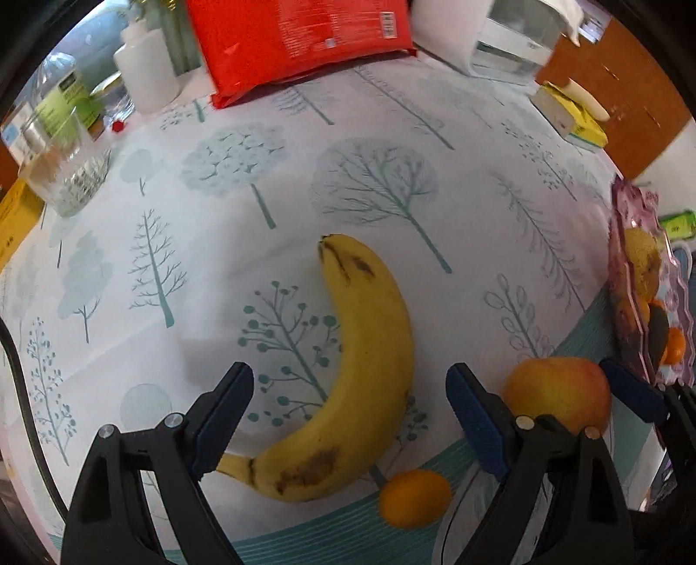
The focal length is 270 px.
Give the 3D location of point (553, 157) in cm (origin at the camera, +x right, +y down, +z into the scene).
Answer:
(26.3, -17.3, 22.9)

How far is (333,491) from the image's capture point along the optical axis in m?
0.10

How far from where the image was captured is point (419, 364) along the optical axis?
0.453 ft

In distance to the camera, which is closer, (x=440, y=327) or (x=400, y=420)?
(x=400, y=420)

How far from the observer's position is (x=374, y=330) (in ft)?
0.37

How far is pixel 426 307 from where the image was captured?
149 millimetres

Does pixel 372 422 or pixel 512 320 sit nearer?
pixel 372 422

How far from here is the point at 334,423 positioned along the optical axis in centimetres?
10.0

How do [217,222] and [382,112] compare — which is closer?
[217,222]

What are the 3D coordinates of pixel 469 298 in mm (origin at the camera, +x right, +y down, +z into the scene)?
(76, 3, 153)

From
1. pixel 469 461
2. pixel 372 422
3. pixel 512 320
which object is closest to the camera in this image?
pixel 372 422

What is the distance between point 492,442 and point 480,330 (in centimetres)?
9.1

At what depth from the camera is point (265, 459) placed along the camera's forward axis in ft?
0.32

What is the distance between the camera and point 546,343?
0.488 feet

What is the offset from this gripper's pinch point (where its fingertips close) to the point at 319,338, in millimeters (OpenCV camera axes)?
(-14, -12, 7)

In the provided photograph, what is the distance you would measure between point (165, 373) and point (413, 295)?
15.0cm

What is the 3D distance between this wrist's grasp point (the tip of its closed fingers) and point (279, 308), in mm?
46

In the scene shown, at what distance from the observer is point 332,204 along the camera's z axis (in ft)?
0.54

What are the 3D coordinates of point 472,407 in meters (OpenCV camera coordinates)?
(0.046, 0.042, 0.084)

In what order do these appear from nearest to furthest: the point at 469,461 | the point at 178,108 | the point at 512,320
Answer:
the point at 469,461 → the point at 512,320 → the point at 178,108

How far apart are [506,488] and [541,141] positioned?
0.38 m

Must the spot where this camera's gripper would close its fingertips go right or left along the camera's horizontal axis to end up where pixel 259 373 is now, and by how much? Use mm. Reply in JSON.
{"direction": "left", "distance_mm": 45}

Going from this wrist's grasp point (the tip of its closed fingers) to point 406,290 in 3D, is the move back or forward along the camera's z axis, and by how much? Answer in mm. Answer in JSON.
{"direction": "forward", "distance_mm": 20}

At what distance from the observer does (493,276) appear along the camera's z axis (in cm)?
16.0

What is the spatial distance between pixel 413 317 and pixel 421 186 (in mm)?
99

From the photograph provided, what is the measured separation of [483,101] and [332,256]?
32.2 centimetres

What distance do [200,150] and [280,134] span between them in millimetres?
70
